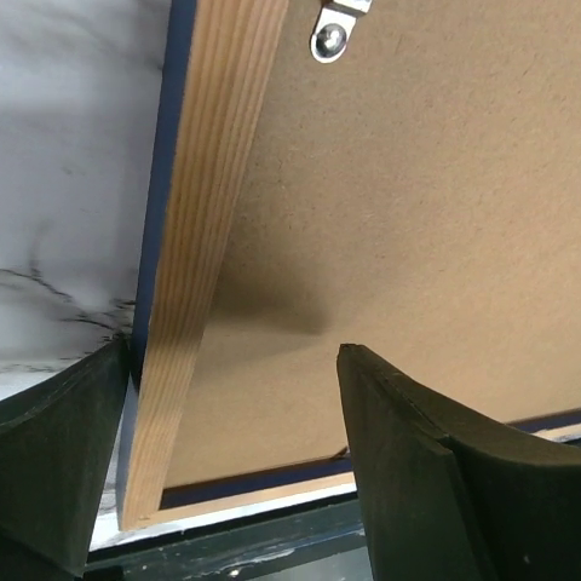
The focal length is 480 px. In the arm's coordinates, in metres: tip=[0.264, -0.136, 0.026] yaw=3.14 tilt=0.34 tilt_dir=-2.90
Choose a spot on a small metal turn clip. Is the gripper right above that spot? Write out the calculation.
Small metal turn clip: at (328, 24)
Spot straight below the gripper: (230, 340)
Offset right in the picture ≈ 0.025 m
Offset up in the picture ≈ 0.090 m
Picture right, in the arm's axes = (cos(yaw), sin(yaw)) = (cos(3.14), sin(3.14)) = (-1.000, 0.002)
Picture up, in the arm's axes = (-sin(yaw), cos(yaw)) = (-0.002, -1.000)
Move = offset right × picture right + offset up × picture up = 0.025 × (-1.000, 0.002) + 0.090 × (-0.002, -1.000) = (-0.025, -0.090) m
New position = tip + move = (0.264, -0.136) + (-0.025, -0.090) = (0.239, -0.226) m
Distance to move = √((-0.025)² + (-0.090)²) = 0.093 m
Lined up (within 0.02 m)? 0.093 ≥ 0.02, so no
